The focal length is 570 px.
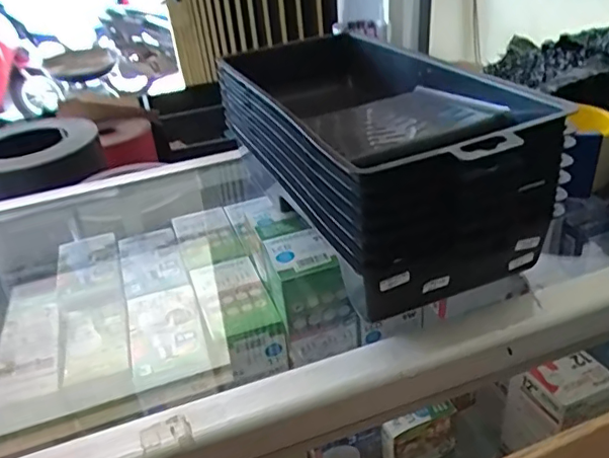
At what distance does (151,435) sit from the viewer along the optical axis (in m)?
0.318

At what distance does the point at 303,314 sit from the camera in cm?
48.6

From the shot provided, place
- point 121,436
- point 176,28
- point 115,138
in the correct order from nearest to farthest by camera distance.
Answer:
point 121,436, point 115,138, point 176,28

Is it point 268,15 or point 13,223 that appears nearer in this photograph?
point 13,223

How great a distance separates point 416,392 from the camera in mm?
356

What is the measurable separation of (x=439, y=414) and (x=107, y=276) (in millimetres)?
347

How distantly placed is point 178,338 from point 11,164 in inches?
24.44

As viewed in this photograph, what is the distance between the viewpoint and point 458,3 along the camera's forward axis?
166.2cm

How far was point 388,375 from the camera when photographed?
34.5 cm

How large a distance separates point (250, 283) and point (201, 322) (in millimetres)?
65

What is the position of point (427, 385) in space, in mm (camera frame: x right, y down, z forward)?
(77, 98, 357)

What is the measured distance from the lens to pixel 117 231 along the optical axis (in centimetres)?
67.1

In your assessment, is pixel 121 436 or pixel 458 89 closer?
pixel 121 436

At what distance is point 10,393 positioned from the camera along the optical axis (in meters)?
0.485

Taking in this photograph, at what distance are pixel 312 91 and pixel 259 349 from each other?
11.68 inches

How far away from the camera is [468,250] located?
0.359m

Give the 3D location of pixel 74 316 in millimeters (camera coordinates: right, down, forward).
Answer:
(-220, 84, 544)

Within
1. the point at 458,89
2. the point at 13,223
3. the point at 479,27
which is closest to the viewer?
the point at 458,89

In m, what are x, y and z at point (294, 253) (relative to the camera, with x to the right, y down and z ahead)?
(-0.008, 0.021, 0.488)

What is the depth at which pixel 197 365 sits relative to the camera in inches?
18.79

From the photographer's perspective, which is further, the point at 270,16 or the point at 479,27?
the point at 270,16

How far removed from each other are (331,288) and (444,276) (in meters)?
0.132

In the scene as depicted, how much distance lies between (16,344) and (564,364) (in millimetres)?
481
